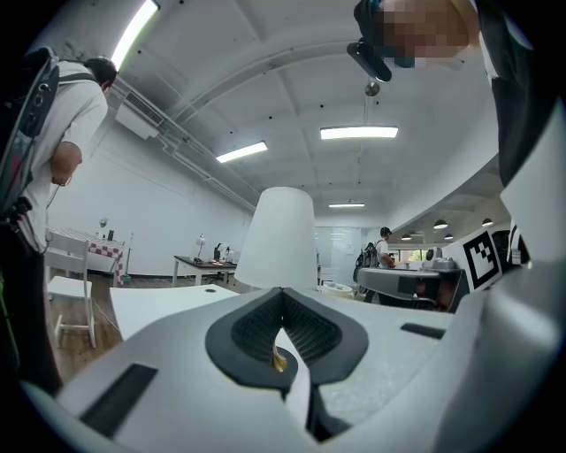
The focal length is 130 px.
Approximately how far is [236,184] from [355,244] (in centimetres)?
509.2

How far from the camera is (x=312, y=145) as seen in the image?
116.69 inches

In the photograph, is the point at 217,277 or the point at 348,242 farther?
the point at 348,242

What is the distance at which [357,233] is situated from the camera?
502.7cm

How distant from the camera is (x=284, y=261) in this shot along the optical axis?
7.46 inches

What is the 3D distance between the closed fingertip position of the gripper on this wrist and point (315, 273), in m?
0.121

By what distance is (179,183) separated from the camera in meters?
2.806

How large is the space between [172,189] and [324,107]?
376.7cm

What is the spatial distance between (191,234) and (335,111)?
4.411 m

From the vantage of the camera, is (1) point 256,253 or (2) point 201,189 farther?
(2) point 201,189

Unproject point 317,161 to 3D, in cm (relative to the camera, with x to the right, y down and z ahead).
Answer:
(97.2, -184.7, 354.9)

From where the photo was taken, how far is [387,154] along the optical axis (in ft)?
8.952

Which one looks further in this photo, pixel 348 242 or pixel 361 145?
pixel 348 242

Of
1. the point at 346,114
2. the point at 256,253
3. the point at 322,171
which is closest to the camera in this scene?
the point at 256,253

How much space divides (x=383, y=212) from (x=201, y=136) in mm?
6832

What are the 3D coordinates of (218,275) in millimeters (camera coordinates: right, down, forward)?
(-1889, 1467, 3586)

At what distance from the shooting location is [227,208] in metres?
4.468

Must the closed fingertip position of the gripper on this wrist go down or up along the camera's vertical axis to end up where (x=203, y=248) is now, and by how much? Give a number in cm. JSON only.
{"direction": "down", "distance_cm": 60.5}

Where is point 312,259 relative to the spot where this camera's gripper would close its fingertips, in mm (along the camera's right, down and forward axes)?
(41, 3, 107)

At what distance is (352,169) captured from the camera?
365.8 centimetres

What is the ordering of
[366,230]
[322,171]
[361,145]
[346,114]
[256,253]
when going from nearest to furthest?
[256,253] → [346,114] → [361,145] → [322,171] → [366,230]

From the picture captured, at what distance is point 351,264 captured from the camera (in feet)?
15.834

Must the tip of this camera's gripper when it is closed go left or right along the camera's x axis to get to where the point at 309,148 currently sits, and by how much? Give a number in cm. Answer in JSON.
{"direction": "right", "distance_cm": 65.0}

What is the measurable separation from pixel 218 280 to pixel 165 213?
2.227m

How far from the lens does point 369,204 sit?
16.762 ft

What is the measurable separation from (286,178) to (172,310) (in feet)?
15.547

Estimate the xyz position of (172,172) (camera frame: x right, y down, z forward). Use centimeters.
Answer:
(-271.2, -129.5, 258.9)
